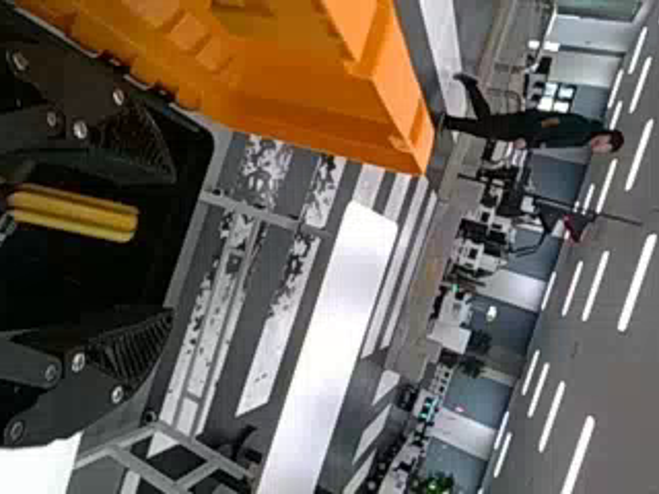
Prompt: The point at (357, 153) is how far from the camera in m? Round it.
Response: 0.3 m

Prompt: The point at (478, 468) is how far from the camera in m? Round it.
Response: 12.8 m

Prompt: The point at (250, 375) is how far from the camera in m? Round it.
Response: 2.6 m

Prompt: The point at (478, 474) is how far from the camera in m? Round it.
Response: 12.8 m

